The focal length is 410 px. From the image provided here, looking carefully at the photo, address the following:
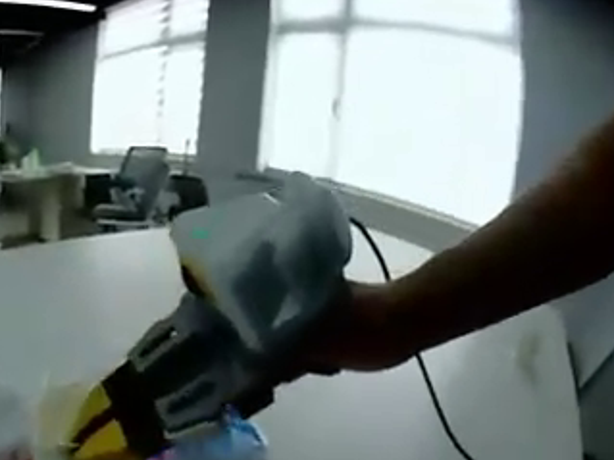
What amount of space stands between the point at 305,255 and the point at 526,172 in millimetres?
2261

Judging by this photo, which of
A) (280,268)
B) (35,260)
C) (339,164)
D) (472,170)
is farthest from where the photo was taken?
(339,164)

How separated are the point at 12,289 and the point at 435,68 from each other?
241.6cm

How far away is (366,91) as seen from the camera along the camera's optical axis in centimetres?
259.0

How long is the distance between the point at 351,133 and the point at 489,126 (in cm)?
94.4

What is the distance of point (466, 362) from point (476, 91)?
2012 millimetres

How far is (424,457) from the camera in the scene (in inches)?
14.12

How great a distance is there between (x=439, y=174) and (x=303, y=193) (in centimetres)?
236.6

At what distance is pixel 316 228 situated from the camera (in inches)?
7.42

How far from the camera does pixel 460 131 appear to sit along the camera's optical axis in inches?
88.75

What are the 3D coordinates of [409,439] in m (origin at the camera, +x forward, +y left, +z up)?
(0.380, -0.118, -0.207)

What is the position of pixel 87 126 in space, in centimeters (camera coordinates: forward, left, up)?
(430.9, 248.0, 138.7)

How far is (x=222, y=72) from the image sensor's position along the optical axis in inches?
125.02

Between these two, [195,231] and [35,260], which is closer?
[195,231]

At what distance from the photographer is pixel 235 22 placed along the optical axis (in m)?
3.01

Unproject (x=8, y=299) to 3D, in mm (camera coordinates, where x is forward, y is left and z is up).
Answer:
(518, 470, -89)

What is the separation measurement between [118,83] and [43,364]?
171.04 inches

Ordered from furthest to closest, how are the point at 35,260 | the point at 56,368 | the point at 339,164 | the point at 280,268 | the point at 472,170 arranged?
the point at 339,164
the point at 472,170
the point at 35,260
the point at 56,368
the point at 280,268

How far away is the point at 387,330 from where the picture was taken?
0.24 meters

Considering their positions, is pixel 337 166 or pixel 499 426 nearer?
pixel 499 426

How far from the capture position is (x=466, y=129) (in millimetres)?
2232

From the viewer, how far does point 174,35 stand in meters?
3.44

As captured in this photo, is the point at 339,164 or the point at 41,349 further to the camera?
the point at 339,164
